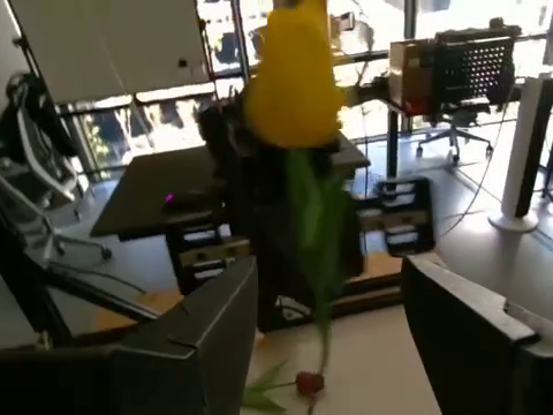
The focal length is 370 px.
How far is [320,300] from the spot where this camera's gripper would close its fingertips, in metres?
0.073

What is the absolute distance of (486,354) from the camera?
64 millimetres

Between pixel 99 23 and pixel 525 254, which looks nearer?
pixel 525 254

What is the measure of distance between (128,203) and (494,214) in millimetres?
2371

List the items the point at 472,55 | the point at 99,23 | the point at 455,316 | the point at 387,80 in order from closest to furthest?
the point at 455,316
the point at 472,55
the point at 387,80
the point at 99,23

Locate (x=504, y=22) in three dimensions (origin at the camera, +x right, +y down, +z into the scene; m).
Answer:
(1.288, -1.047, 2.006)

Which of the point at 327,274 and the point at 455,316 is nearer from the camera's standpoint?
the point at 455,316

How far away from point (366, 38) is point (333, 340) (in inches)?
128.01

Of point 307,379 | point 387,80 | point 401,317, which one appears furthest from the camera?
point 387,80

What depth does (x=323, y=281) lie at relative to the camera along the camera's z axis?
170 mm

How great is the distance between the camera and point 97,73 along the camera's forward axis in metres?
2.934

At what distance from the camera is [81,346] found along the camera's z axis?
724 millimetres

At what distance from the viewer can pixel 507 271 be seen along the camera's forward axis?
199.6 cm

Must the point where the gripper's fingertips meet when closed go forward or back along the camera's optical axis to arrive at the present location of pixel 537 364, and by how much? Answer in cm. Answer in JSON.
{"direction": "back", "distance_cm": 5.6}

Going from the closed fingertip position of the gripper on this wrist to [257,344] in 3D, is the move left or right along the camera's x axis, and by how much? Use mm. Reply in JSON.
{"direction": "left", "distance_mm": 52}

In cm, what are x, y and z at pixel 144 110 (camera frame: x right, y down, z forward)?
(-113.5, -84.4, 330.7)

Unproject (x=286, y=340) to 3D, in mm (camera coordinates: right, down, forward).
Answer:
(19, 246, 688)

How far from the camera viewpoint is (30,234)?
295.2 centimetres

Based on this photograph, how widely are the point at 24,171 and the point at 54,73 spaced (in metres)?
1.009

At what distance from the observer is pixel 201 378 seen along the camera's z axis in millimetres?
61

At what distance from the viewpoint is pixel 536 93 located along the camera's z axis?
6.582 ft

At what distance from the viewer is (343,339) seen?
2.206ft

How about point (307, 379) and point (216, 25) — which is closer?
point (307, 379)

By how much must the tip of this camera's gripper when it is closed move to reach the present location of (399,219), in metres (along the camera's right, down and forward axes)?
(0.067, -0.010, 0.146)

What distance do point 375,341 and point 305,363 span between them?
13.1 centimetres

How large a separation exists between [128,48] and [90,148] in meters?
0.995

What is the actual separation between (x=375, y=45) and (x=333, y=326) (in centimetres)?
338.4
